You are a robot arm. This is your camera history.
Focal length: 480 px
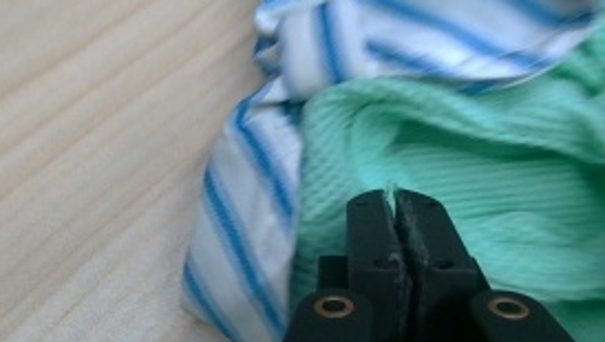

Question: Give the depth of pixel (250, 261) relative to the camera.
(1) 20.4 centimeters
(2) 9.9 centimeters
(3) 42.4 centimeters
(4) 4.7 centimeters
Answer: 2

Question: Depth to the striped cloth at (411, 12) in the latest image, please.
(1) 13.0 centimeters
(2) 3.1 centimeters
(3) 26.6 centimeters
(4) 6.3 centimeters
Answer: 1

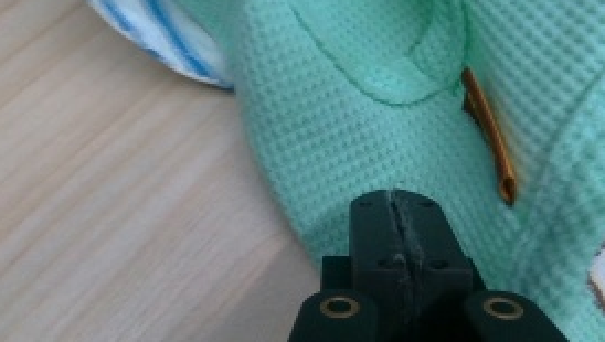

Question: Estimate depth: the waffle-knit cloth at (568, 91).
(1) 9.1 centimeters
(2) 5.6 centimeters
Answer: 1

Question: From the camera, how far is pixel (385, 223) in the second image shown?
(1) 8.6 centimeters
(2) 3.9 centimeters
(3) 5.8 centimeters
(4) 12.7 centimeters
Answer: 1

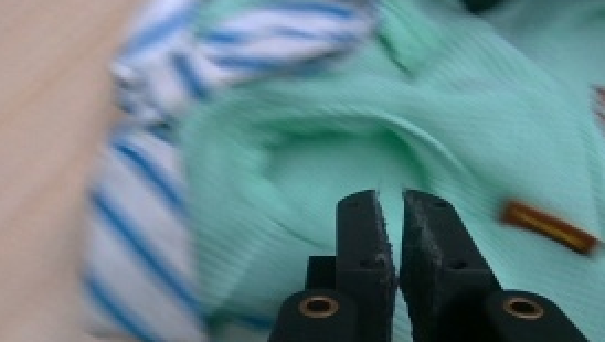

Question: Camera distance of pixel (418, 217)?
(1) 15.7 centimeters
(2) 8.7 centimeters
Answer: 2

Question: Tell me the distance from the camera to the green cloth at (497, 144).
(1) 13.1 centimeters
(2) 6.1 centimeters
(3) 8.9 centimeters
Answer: 1

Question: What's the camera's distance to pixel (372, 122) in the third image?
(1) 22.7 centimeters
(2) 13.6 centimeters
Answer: 2

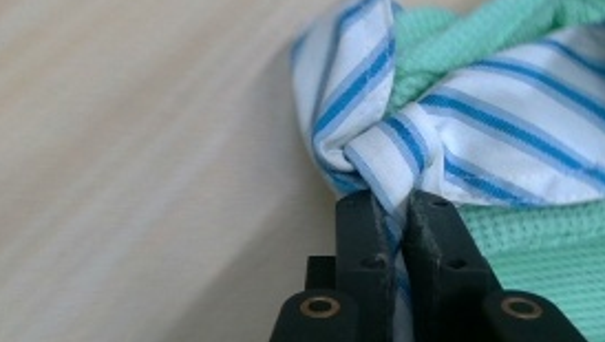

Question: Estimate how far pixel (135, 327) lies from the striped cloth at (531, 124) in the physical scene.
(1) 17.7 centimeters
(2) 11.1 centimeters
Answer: 2

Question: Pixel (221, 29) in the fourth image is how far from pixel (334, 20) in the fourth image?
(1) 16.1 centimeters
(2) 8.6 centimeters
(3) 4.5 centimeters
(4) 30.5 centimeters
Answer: 3

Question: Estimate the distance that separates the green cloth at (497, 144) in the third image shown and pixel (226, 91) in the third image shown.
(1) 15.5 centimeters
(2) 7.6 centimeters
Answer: 2

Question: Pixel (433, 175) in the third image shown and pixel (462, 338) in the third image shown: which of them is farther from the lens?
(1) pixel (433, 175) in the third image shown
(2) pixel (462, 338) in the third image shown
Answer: 1

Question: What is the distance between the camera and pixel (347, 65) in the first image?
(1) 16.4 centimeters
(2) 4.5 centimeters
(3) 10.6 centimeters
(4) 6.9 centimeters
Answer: 3

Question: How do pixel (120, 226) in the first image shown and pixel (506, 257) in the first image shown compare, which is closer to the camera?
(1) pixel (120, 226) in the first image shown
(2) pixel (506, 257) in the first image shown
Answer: 2

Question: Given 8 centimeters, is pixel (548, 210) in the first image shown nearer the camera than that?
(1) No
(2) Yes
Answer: 1

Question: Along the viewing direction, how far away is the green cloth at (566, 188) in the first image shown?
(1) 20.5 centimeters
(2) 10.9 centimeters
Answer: 2

